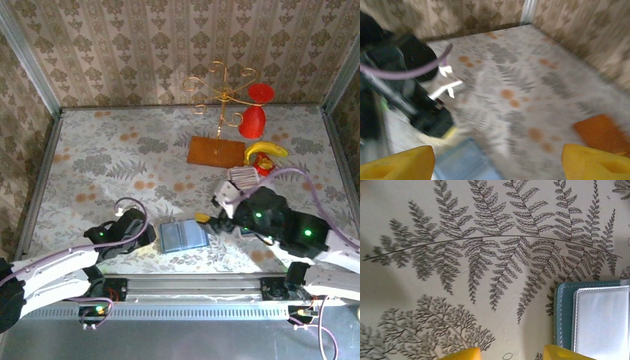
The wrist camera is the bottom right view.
Q1. From the jaws, how far left or right is the card holder located at (x=604, y=320)?
A1. 0.064 meters to the right or so.

Q2. tcp to the card holder located at (x=604, y=320) along the approach axis, how far
A2. That'd be 0.038 meters.

